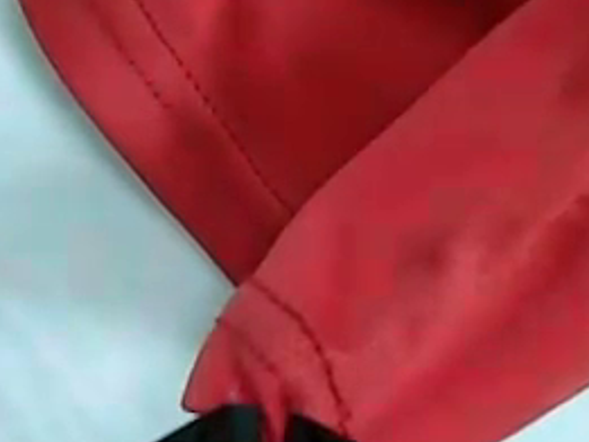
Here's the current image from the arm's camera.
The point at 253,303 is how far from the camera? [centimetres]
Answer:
~16.2 centimetres.
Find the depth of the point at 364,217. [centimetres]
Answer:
~16.7 centimetres.
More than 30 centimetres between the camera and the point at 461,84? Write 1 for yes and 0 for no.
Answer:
0
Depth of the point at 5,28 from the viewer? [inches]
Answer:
~7.2 inches.
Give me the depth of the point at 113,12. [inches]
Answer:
~7.0 inches.
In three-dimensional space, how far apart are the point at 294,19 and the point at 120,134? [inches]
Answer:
~1.5 inches.
